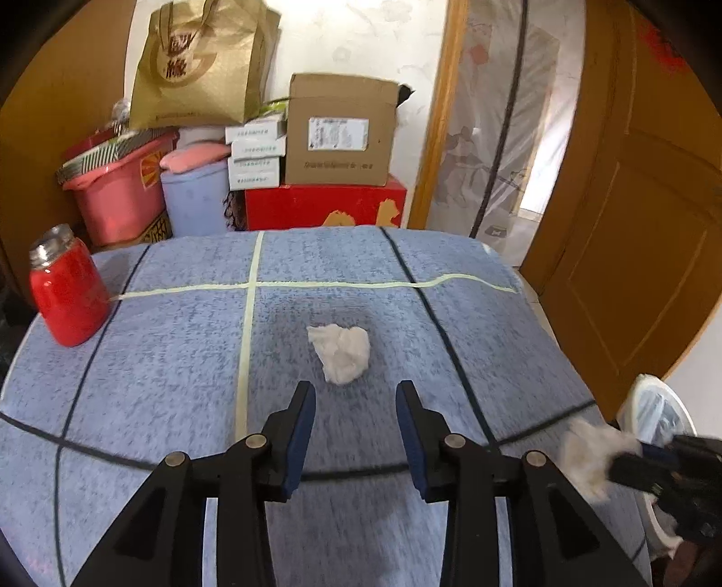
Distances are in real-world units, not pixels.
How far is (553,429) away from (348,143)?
618 millimetres

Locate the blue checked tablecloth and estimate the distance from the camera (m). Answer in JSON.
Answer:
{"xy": [180, 361], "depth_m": 0.174}

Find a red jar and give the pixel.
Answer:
(67, 297)

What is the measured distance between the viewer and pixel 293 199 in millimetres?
587

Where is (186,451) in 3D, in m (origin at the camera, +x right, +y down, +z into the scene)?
(-0.102, 0.081, 0.128)

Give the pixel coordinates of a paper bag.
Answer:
(198,62)

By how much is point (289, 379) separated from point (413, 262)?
188 millimetres

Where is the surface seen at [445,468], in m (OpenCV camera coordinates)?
(0.026, 0.045, 0.070)

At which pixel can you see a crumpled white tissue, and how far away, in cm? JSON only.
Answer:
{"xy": [342, 355], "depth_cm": 17.2}

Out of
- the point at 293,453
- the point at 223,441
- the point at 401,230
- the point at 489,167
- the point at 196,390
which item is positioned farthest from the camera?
the point at 489,167

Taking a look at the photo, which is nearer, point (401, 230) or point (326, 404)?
point (326, 404)

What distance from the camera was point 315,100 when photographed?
1.453ft

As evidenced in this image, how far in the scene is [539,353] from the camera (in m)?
0.21

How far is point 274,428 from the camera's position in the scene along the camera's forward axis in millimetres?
86

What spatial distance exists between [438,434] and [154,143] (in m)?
0.77

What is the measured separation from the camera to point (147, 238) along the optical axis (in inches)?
20.39

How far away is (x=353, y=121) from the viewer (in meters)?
0.49

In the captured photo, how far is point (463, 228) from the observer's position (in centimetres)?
121.6

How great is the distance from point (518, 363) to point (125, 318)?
1.163 ft

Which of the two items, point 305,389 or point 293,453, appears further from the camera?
point 305,389

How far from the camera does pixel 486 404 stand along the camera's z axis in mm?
177
